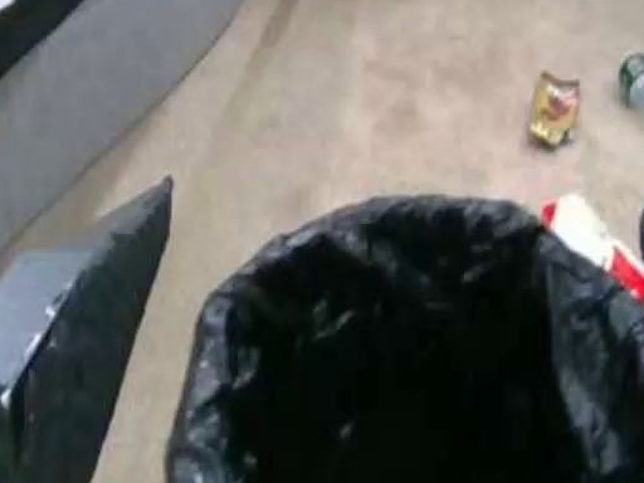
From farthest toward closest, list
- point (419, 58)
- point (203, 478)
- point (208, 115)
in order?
point (419, 58) > point (208, 115) > point (203, 478)

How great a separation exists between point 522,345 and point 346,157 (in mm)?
607

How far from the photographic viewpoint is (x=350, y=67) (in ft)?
3.91

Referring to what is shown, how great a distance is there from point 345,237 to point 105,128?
2.229 feet

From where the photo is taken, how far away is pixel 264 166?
970mm

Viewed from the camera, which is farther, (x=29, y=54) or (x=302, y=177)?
(x=302, y=177)

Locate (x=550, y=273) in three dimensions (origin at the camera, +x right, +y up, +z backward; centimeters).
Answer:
(14.2, -1.5, -37.4)

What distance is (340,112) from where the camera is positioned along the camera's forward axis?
1083mm

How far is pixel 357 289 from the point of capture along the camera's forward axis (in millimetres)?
429

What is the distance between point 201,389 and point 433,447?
23.8cm

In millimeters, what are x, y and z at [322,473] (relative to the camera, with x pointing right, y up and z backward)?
(2, -133, -476)

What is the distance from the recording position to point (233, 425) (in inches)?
13.13

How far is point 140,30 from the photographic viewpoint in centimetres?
101.5

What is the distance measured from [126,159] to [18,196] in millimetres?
193

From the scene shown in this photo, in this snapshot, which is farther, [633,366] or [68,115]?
[68,115]

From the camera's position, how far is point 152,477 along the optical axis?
610mm

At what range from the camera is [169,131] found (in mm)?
1039

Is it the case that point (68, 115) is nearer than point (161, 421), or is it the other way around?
point (161, 421)

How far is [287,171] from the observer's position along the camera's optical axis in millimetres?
960

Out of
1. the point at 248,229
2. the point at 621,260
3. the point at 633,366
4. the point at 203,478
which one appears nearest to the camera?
the point at 203,478

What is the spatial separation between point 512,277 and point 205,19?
933 millimetres

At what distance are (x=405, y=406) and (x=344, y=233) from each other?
12.8cm

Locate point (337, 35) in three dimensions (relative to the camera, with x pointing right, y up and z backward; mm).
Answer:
(36, 326, -1289)
